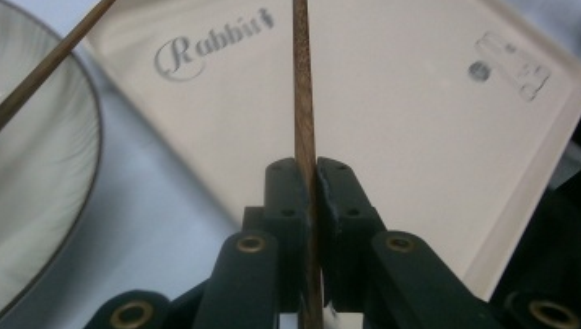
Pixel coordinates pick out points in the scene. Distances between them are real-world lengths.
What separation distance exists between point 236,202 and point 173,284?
0.048 meters

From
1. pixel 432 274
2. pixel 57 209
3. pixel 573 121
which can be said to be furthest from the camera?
pixel 573 121

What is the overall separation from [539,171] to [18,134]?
0.327 metres

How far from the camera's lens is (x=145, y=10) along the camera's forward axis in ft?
0.721

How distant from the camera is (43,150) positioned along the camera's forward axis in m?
0.150

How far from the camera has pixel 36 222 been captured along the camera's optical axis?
0.135 m

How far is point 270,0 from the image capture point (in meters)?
0.267

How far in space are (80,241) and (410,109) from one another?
221 mm

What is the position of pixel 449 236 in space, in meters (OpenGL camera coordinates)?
(0.094, -0.043, -0.213)

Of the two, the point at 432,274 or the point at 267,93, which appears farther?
the point at 267,93

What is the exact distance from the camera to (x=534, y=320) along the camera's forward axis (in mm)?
57

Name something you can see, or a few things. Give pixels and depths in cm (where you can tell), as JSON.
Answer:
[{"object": "brown chopstick", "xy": [301, 85]}, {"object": "white plate", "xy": [41, 191], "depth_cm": 14.2}, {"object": "beige tray", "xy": [423, 109], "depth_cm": 26.3}]

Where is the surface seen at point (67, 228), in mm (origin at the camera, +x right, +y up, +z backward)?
(-78, -23, -119)

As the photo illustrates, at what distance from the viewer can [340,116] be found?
232 mm

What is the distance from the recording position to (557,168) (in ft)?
0.951

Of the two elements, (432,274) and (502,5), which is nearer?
(432,274)

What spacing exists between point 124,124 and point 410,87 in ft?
0.666

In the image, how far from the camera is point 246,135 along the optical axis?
200 millimetres
